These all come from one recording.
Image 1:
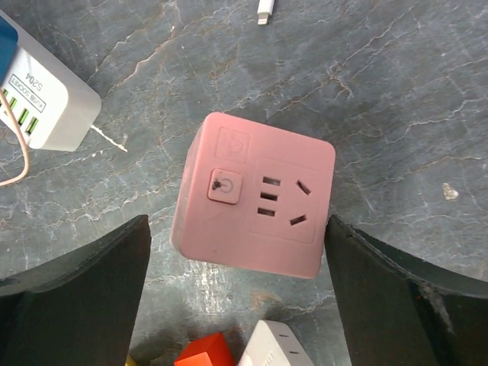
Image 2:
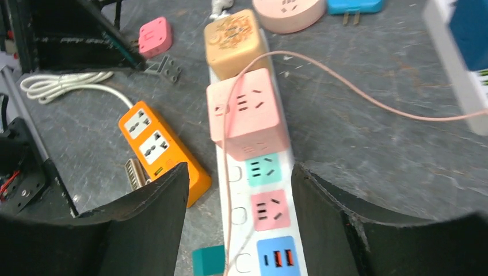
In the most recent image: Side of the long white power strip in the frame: right.
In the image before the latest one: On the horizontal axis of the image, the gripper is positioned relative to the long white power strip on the right.
